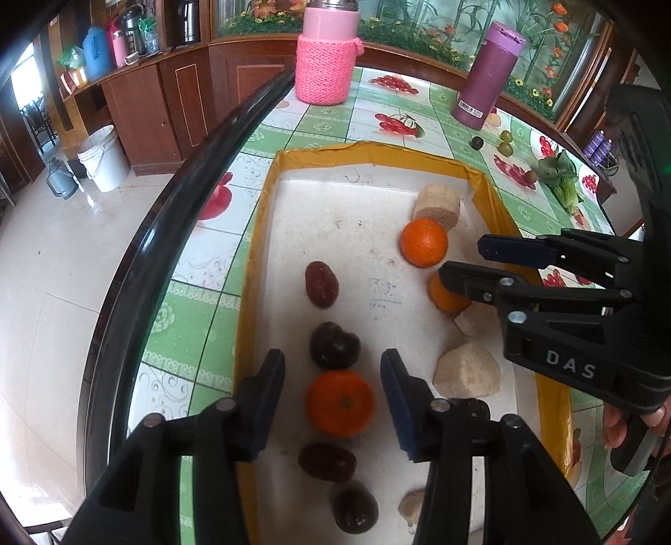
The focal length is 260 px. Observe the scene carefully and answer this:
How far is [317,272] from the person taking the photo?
0.503 ft

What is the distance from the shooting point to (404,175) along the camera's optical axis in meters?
0.198

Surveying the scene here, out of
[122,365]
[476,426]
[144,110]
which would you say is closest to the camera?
[476,426]

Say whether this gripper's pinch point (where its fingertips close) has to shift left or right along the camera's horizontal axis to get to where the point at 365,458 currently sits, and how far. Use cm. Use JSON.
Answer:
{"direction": "right", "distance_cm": 1.9}

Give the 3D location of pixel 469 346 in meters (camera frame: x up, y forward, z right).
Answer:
(-0.032, 0.129, 0.078)

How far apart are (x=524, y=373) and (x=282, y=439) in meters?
0.170

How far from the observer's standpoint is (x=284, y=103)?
0.277 metres

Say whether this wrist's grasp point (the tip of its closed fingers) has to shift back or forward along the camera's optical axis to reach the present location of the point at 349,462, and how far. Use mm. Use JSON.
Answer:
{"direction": "back", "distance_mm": 24}

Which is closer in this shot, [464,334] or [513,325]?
[513,325]

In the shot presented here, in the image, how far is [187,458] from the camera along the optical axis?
108 millimetres

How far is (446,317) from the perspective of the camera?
167mm

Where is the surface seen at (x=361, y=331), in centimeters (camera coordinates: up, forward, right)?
(-2.6, 15.5, 1.8)

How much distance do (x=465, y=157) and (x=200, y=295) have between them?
0.338 m

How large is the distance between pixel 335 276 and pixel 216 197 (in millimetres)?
122

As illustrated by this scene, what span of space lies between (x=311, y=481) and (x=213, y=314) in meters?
0.115

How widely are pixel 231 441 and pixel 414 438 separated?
0.181 ft

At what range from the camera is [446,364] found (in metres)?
0.136

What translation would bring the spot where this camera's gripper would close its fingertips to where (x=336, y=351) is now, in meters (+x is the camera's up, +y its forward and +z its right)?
(0.003, -0.001, 0.003)

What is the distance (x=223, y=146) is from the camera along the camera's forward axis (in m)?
0.211

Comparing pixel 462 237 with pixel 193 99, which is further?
pixel 193 99

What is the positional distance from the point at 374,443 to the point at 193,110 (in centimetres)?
143.9

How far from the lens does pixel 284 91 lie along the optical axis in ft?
0.964

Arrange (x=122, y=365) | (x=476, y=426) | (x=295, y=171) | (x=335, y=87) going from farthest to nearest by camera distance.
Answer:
1. (x=335, y=87)
2. (x=295, y=171)
3. (x=122, y=365)
4. (x=476, y=426)

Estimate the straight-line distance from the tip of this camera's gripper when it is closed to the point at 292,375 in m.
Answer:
0.027

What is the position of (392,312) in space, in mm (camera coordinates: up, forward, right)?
(-15, 164, 39)

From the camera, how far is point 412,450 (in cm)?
6.4

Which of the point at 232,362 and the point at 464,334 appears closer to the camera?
the point at 232,362
